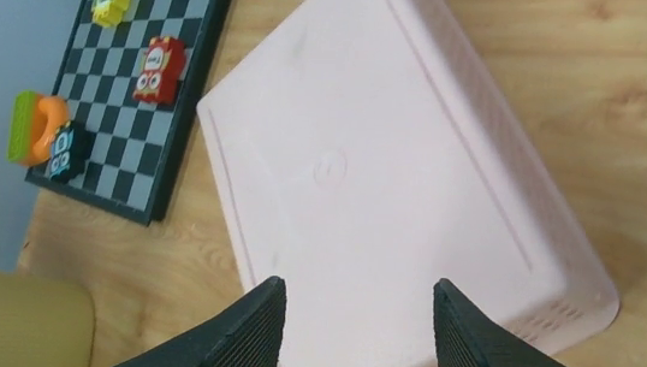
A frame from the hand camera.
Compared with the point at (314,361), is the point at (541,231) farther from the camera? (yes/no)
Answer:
No.
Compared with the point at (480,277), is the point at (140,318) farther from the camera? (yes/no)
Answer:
Yes.
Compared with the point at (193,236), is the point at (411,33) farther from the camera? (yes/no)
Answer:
No.
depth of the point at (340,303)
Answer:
0.295 meters.
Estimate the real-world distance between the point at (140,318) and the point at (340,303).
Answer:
0.335 meters.
